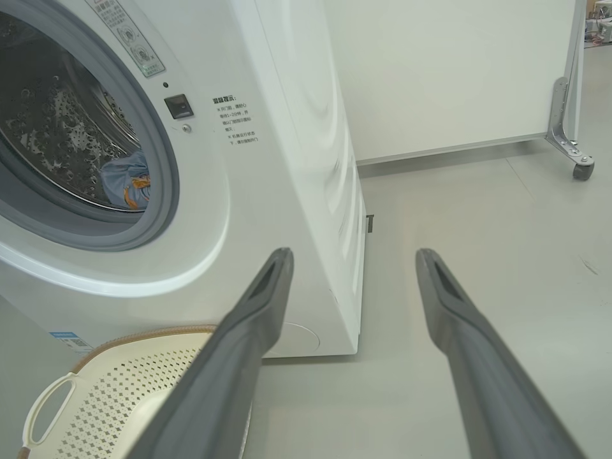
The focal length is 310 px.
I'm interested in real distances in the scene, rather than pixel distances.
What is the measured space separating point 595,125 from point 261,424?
139.4 centimetres

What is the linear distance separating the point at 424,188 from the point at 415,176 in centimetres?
9.1

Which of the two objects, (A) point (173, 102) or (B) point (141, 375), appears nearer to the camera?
(A) point (173, 102)

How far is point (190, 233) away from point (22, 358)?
0.779m

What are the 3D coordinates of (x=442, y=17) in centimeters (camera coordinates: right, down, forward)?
(33.6, -52.8, 76.1)

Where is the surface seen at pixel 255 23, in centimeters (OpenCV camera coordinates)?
(-4.4, -18.2, 29.1)

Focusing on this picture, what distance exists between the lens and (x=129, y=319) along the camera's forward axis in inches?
21.84

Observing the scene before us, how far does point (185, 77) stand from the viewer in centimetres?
31.1

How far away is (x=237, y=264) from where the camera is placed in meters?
0.433

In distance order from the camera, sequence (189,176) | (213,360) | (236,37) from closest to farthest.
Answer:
(213,360)
(236,37)
(189,176)

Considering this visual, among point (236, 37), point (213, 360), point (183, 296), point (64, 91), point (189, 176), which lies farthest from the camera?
point (64, 91)

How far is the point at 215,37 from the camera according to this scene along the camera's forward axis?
0.909 ft

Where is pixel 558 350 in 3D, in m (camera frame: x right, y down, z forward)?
(0.423, 0.202, 0.458)

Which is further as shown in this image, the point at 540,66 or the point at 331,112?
the point at 540,66

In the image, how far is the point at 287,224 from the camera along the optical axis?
0.380 m

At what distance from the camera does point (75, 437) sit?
492mm

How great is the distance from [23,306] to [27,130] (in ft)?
1.066

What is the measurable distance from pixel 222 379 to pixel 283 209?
0.308m

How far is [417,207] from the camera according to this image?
90.5 cm

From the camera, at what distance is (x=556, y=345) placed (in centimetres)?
46.5

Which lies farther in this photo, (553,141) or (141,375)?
(553,141)

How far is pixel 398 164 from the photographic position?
115.2cm

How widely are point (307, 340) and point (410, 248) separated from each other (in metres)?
0.383
